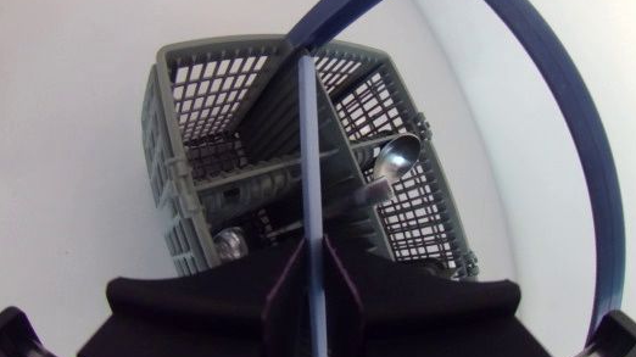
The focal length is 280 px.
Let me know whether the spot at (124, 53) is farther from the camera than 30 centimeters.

no

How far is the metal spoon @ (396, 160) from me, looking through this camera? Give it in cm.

Its depth is about 16.8 centimeters.

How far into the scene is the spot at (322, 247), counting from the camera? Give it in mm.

94 millimeters.

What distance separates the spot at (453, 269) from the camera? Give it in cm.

The spot at (453, 269) sits about 16.5 centimeters away.

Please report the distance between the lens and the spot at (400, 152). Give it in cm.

Maybe 16.5 centimeters.

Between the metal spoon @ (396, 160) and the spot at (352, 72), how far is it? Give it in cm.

Straight line: 7.0 centimeters.

